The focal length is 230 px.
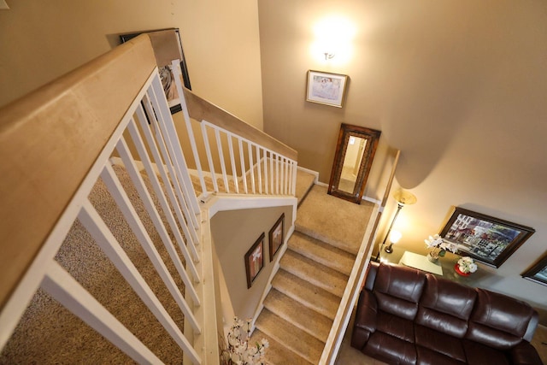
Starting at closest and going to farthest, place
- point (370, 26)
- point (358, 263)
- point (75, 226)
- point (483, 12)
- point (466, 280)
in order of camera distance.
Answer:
point (75, 226) → point (483, 12) → point (370, 26) → point (358, 263) → point (466, 280)

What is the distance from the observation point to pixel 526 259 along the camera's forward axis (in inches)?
120

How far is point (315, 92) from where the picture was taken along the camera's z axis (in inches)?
124

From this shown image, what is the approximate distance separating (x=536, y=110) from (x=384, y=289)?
248 cm

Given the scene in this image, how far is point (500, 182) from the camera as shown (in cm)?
263

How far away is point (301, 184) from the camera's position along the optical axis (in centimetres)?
375

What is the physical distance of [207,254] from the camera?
1073mm

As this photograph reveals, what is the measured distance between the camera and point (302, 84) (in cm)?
323

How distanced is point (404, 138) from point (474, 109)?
700 mm

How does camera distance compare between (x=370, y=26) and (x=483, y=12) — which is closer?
(x=483, y=12)

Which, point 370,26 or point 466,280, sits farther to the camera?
point 466,280

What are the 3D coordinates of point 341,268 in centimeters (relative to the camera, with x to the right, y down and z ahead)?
(89, 113, 307)

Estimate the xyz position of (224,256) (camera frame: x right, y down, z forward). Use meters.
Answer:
(-0.35, 0.53, 1.67)

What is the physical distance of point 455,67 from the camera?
2.33 meters

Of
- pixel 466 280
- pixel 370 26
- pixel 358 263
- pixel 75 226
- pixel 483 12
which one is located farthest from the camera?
pixel 466 280

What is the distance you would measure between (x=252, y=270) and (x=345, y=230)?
1529 millimetres

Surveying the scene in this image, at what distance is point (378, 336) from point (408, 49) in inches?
132

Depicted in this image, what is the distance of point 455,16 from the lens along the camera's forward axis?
2.15 m

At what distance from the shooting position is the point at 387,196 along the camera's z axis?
10.7 feet

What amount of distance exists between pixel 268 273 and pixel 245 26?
3.10m

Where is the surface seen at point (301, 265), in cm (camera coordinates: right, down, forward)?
(39, 115, 325)

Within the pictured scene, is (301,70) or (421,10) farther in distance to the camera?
(301,70)

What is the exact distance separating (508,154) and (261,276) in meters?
3.00
